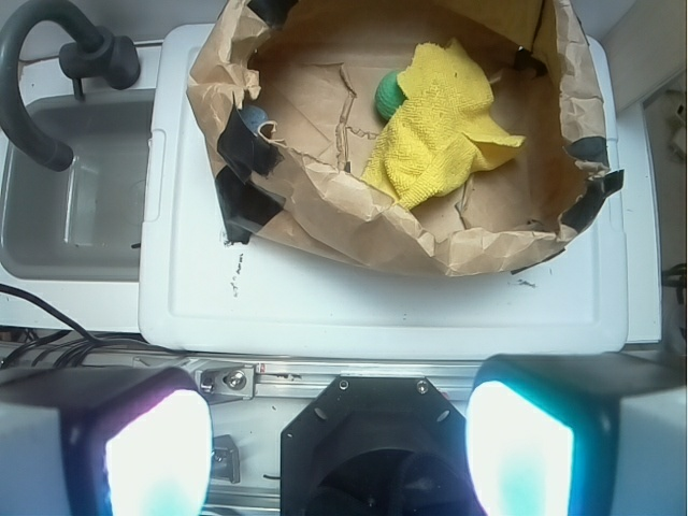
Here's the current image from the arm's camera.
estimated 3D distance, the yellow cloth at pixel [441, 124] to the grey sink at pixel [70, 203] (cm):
34.7
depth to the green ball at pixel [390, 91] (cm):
27.2
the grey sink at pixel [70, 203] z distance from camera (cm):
33.5
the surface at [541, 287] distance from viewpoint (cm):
28.2
